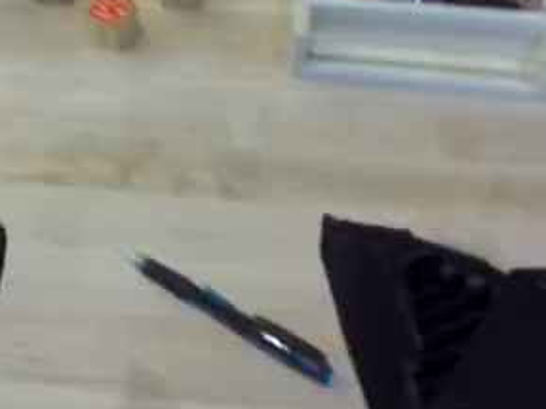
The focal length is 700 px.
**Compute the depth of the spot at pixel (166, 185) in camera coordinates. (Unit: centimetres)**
Roughly 46.8 centimetres.

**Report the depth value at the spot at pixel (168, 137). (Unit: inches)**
It's 19.3 inches away.

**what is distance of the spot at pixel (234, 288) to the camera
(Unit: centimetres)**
The camera is 43.2 centimetres from the spot at pixel (234, 288).

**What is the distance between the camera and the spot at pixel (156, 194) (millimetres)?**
About 463 millimetres from the camera.

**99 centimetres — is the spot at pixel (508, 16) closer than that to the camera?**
Yes.

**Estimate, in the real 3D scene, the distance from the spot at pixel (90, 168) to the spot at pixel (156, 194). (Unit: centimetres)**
It's about 5.2 centimetres.

